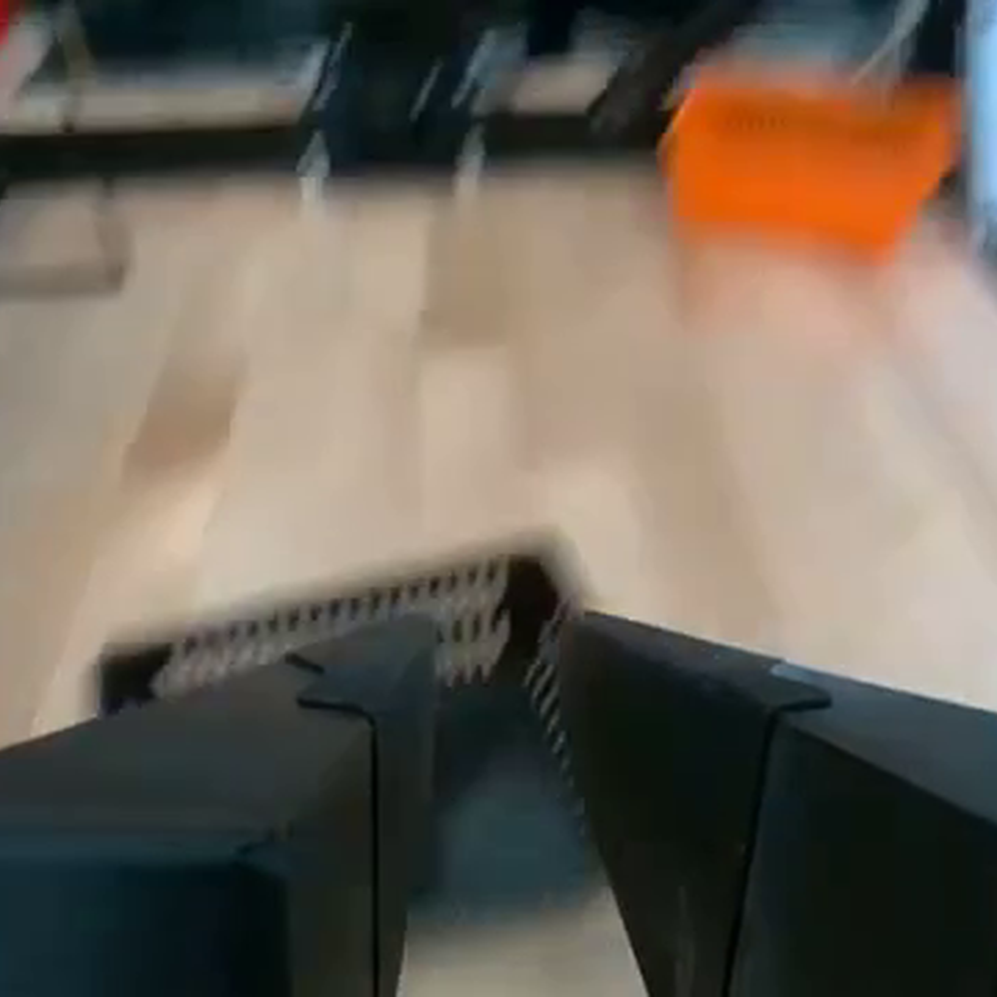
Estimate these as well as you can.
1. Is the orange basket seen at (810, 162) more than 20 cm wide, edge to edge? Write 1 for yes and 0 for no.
0
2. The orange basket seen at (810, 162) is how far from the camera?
51.0 cm
